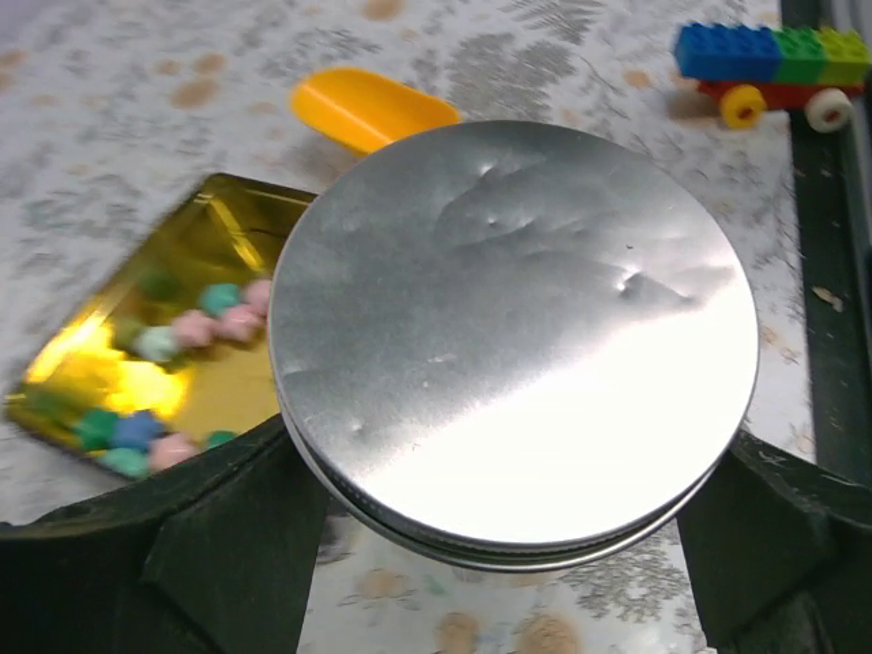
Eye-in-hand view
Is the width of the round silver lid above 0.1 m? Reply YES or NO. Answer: NO.
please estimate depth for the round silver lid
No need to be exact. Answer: 0.09 m.
